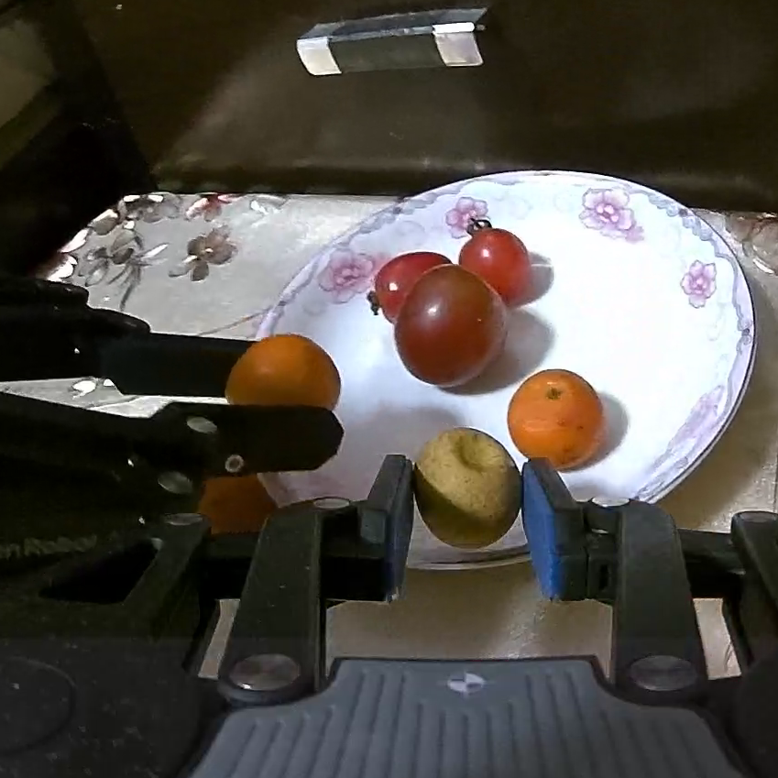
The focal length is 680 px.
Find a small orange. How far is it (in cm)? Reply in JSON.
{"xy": [555, 413], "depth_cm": 20.4}
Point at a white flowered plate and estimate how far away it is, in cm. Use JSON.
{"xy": [641, 301], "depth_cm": 25.3}
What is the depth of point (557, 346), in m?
0.252
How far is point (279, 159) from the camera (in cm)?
37.8
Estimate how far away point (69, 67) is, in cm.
38.1
